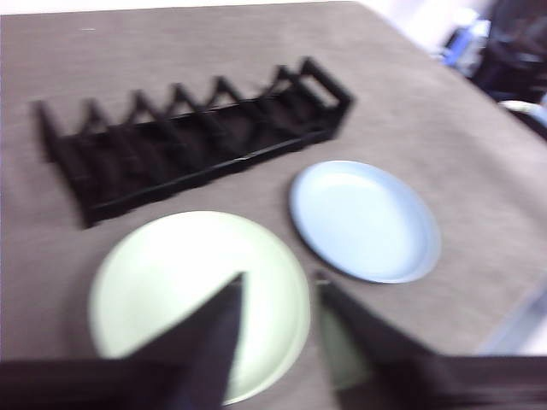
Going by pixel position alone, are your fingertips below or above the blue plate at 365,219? Below
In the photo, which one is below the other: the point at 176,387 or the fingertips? The point at 176,387
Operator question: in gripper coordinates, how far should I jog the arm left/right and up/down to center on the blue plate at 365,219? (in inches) Right by 4.6 inches and down by 5.2 inches
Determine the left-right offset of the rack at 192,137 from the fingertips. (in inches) Left by 4.6 inches
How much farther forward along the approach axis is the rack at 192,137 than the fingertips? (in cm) 40.0 centimeters
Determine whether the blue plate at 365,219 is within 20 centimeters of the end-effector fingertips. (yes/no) No
